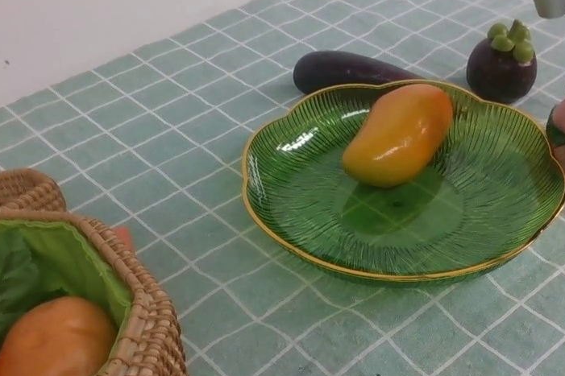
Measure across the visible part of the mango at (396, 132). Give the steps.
Physical size ~ 5.8 cm
Endpoints: (368, 115), (433, 156)
Size in the image = sqrt((433 - 368)**2 + (156 - 115)**2) = 77 px
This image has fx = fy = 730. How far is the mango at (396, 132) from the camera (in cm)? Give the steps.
Depth = focal length * physical size / size in the image = 730 * 5.8 / 77 = 55.0 cm
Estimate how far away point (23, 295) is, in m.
0.403
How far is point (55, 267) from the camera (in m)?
0.397
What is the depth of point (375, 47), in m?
0.728
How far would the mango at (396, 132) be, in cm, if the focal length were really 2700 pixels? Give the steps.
Depth = focal length * physical size / size in the image = 2700 * 5.8 / 77 = 203.4 cm
